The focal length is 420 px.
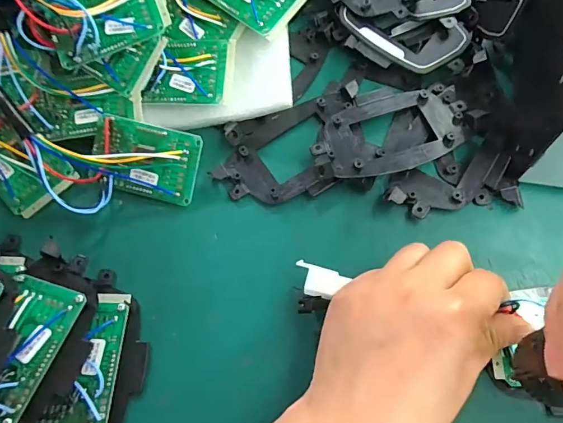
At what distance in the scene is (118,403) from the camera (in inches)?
9.89

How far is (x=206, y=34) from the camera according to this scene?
0.322 m

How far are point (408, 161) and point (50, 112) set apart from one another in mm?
256

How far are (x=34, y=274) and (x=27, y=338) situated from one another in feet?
0.127

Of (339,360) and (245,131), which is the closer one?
(339,360)

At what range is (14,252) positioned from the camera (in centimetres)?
29.4

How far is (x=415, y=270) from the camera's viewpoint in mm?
204

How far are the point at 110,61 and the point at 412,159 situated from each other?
222mm

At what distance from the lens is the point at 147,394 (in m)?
0.254

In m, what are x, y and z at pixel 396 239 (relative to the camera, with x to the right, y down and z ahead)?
(0.076, 0.018, 0.270)

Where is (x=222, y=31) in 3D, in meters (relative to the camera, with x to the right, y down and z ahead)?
(-0.044, -0.136, 0.320)

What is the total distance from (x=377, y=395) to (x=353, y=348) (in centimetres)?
2.4

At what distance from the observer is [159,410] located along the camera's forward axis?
9.92 inches

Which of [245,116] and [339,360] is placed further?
[245,116]

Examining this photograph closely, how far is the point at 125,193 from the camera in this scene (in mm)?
304

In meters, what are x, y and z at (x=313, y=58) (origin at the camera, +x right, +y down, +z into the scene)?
(0.026, -0.121, 0.329)

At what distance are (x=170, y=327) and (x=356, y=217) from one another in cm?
13.8

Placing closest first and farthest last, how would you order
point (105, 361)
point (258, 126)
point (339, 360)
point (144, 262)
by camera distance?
1. point (339, 360)
2. point (105, 361)
3. point (144, 262)
4. point (258, 126)

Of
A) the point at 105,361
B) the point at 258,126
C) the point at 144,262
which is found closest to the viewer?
the point at 105,361

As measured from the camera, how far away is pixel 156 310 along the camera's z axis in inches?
10.64

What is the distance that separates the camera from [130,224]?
0.298m

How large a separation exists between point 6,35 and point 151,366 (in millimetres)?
253
